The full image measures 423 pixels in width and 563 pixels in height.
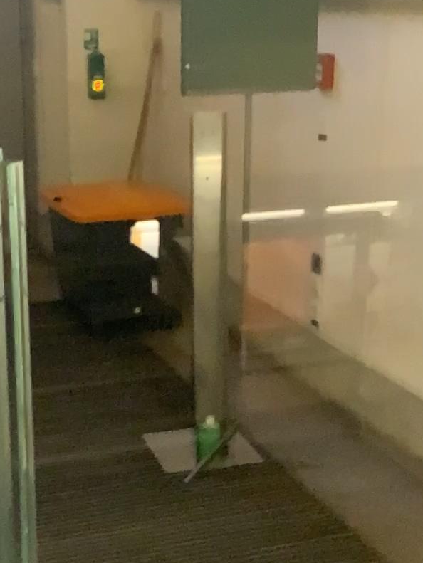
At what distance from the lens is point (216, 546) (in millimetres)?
3798

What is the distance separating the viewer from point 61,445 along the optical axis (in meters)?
4.55

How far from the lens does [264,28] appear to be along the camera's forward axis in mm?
4073

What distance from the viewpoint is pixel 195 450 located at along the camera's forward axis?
438 centimetres

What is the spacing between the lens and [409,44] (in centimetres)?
424

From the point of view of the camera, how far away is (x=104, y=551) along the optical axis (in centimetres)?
373

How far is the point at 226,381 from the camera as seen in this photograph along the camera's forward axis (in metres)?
4.54

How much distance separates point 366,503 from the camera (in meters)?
4.09
